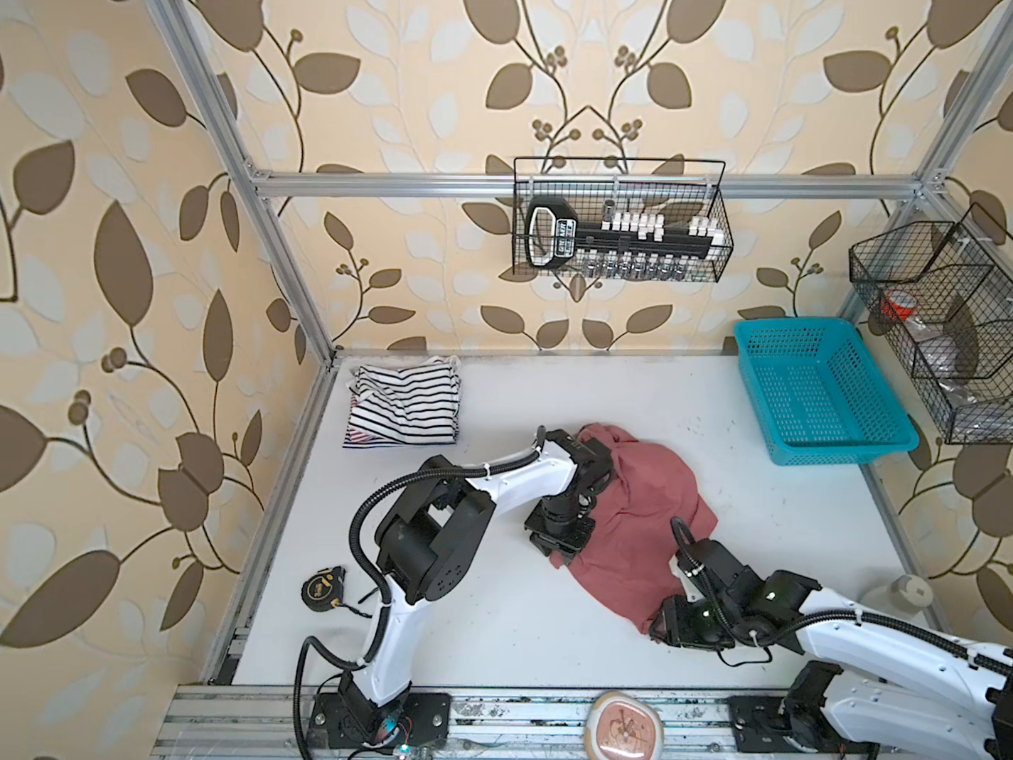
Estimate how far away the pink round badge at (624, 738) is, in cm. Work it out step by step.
Edges: (585, 738), (664, 738)
Real span ≈ 10.8 cm
Span in pixels = 664 - 585 = 79 px
Focal length ≈ 520 px
Distance = focal length × real span / span in pixels = 520 × 10.8 / 79 = 71.1 cm
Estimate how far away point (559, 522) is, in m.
0.802
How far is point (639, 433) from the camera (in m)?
1.085
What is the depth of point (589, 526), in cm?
83.7
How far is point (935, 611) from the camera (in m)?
0.906
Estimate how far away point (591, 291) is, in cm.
113.3
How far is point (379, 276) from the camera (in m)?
1.102
